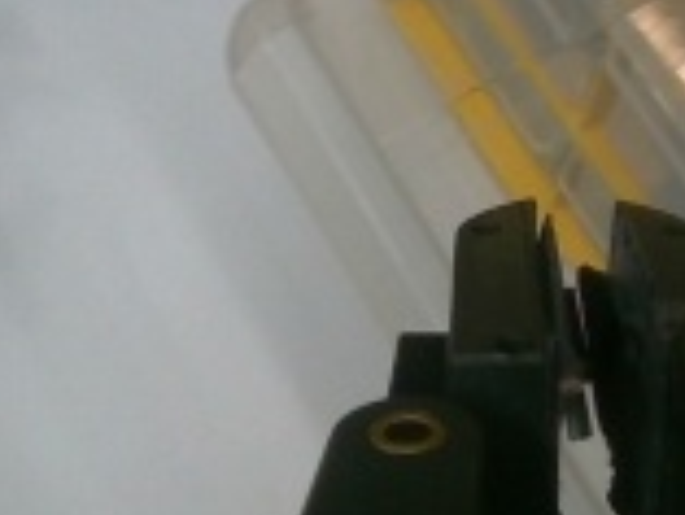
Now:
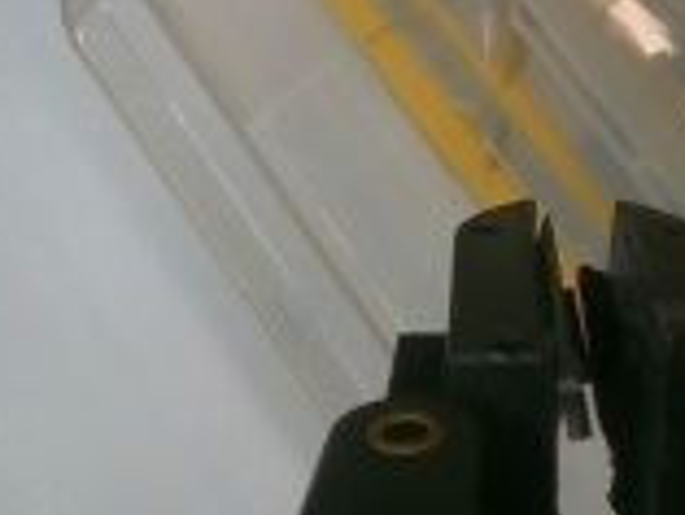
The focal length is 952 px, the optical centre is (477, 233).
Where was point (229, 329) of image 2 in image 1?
[287, 348]
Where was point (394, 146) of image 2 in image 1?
[460, 177]
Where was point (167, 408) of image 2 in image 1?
[223, 422]
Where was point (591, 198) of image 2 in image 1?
hidden
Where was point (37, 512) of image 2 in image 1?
out of view
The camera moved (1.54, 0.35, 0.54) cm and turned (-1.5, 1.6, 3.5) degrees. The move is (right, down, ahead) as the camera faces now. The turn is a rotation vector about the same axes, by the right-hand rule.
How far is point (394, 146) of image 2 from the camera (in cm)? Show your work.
Same point in image 1: (460, 177)
Lens distortion: small
With the camera's turn undone = (460, 177) rotated by (1.5, -1.6, -3.5) degrees = (429, 154)
Shift in x = 429 − 394 = 35 px
Pixels from centre = 429 − 477 = -48 px
Depth = (focal length × move right − pixels from centre × move ahead) ÷ shift = (952 × 1.54 − (-48) × 0.54) ÷ 35 = (1466.08 − (-25.92)) ÷ 35 = 1492 ÷ 35 = 42.6 cm
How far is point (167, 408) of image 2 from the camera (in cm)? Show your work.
Same point in image 1: (223, 422)
Lens distortion: small
With the camera's turn undone = (223, 422) rotated by (1.5, -1.6, -3.5) degrees = (207, 414)
Shift in x = 207 − 167 = 40 px
Pixels from centre = 207 − 477 = -270 px
Depth = (focal length × move right − pixels from centre × move ahead) ÷ shift = (952 × 1.54 − (-270) × 0.54) ÷ 40 = (1466.08 − (-145.8)) ÷ 40 = 1611.88 ÷ 40 = 40.3 cm
